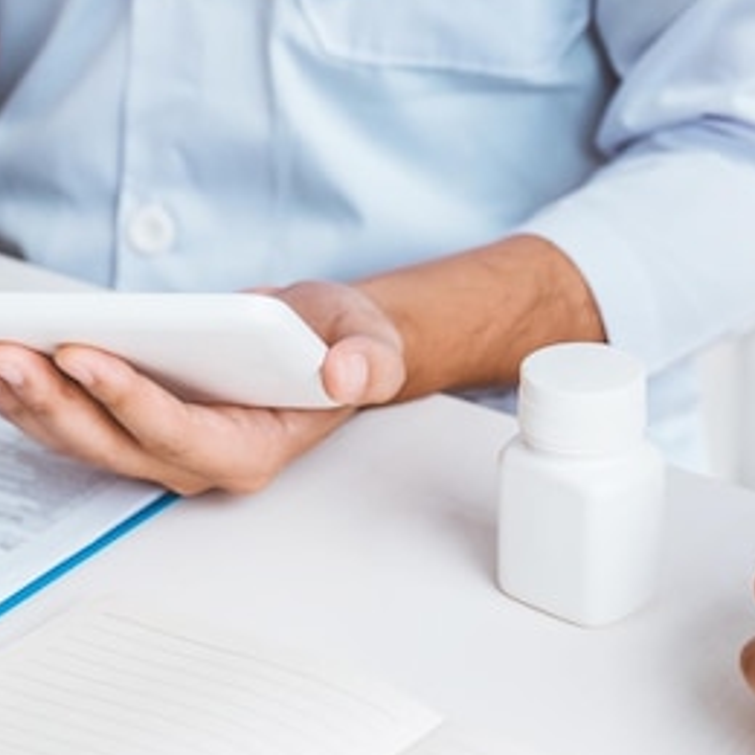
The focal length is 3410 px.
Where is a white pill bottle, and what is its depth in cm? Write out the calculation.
Position in the image: (582, 489)
Opposite edges: (579, 622), (582, 344)
Size in the image = sqrt((582 - 579)^2 + (622 - 344)^2) = 278 px
Real size: about 9.3 cm
Distance = focal length * real size / size in the image = 3410 * 9.3 / 278 = 114.1 cm
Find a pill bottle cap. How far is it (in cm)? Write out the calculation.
Position in the image: (582, 399)
Opposite edges: (521, 390), (646, 407)
Size in the image = sqrt((646 - 521)^2 + (407 - 390)^2) = 126 px
Real size: about 4.2 cm
Distance = focal length * real size / size in the image = 3410 * 4.2 / 126 = 113.7 cm
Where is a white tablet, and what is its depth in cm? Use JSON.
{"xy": [39, 320], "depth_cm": 114.9}
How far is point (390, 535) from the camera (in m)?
1.216
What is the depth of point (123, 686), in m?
1.103
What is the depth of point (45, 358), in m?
1.194
